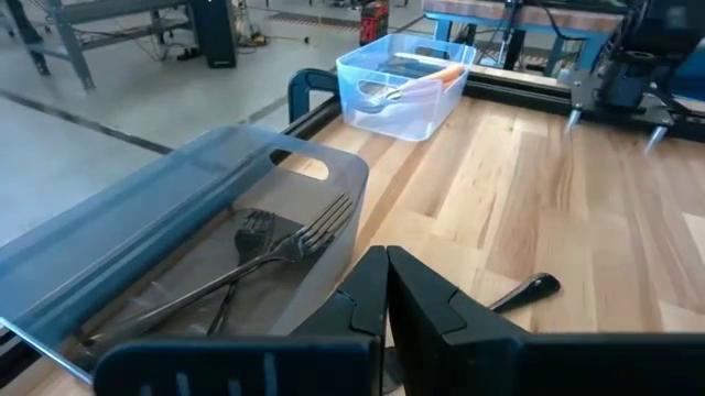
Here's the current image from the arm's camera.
Say the depth of the spot at column 84, row 99. Measure in millimeters. Reply in plain English.
The camera is 2684 millimeters from the spot at column 84, row 99.
Find the distance between the spot at column 653, row 322 and the camera. Measure in millimeters. Reply in plain English.
About 256 millimeters from the camera.
How far does the camera sit from the spot at column 122, row 191? Measure in millimeters. Reply in plain English.
I'd say 237 millimeters.
Quick check: how far is the spot at column 47, row 53 from the spot at column 122, row 191? Measure in millimeters. Reply in plain English.
They're about 3723 millimeters apart.
Find the distance between the spot at column 47, row 53 and the camera. Measure in millimeters. Reply in plain English.
The camera is 2872 millimeters from the spot at column 47, row 53.
